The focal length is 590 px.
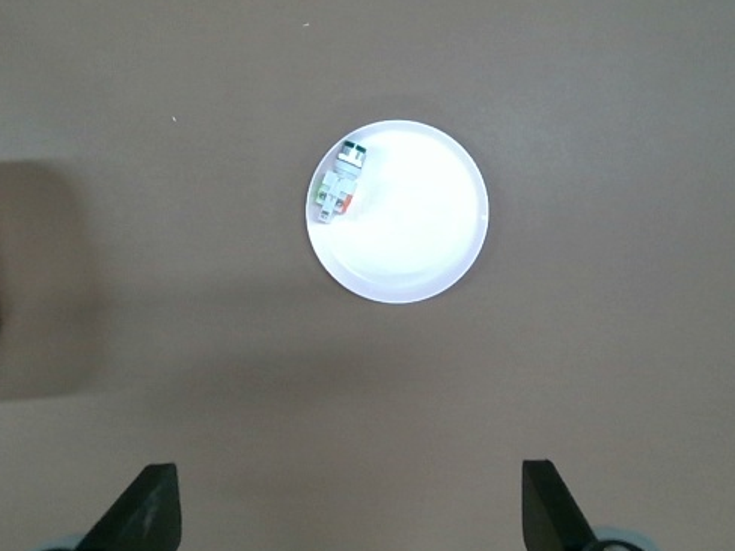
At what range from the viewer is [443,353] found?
0.618m

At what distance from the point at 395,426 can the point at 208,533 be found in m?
0.244

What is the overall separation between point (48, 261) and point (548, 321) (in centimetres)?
53.7

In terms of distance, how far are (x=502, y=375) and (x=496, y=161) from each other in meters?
0.225

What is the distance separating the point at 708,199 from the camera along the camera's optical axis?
0.579m

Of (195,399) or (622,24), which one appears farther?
(195,399)

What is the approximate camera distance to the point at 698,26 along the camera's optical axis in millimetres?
559

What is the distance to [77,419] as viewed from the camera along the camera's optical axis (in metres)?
0.656

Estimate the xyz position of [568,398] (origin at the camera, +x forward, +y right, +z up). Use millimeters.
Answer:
(614, 214, -130)

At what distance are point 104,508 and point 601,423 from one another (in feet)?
1.825

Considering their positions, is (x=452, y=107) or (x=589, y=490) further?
(x=589, y=490)

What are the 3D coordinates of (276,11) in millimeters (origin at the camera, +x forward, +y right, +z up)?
(587, -92, 269)

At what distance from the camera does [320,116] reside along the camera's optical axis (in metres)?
0.597

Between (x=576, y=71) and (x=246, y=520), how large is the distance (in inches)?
23.41

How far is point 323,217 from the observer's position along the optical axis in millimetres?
578

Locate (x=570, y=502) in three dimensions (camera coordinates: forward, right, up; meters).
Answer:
(0.126, 0.044, -0.049)

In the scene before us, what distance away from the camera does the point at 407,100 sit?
1.932 ft

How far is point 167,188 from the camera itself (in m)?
0.617

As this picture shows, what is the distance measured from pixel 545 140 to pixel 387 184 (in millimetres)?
167

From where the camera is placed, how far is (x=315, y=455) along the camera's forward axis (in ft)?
2.106
